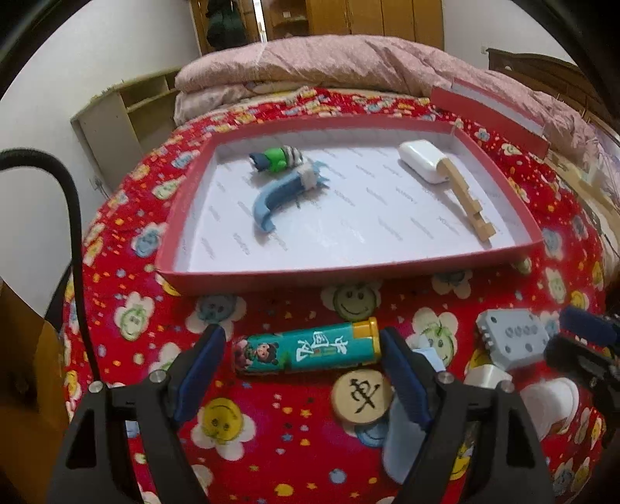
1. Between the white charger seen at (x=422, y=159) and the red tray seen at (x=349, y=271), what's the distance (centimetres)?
14.3 centimetres
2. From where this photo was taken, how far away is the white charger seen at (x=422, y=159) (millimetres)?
178 millimetres
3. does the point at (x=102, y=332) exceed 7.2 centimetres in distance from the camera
yep
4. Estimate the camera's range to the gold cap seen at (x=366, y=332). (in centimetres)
11.2 centimetres
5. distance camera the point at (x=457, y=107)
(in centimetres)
32.6 centimetres
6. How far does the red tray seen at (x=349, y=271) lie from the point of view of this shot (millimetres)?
119 millimetres
